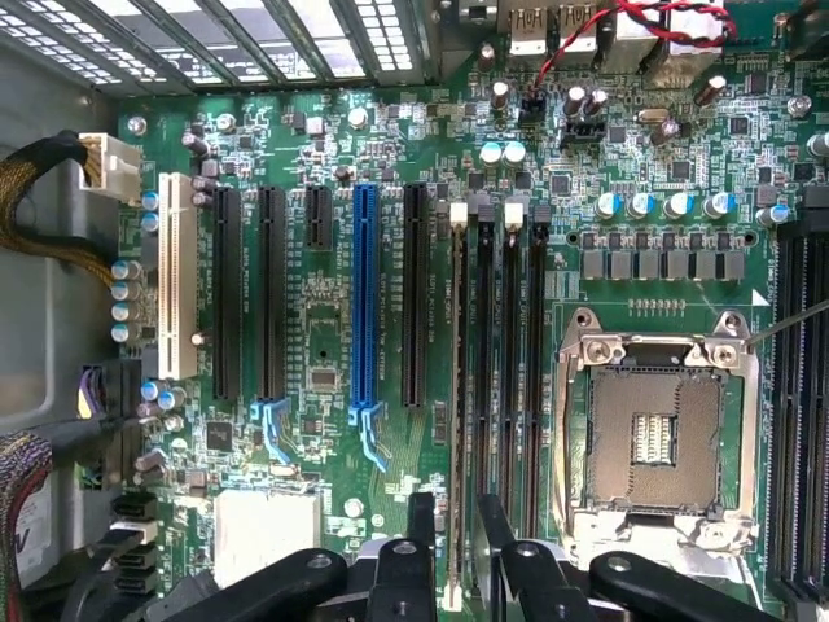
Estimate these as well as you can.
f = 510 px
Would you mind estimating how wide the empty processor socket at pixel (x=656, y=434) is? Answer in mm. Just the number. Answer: 49
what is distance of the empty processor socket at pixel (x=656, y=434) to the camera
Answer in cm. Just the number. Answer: 20.2
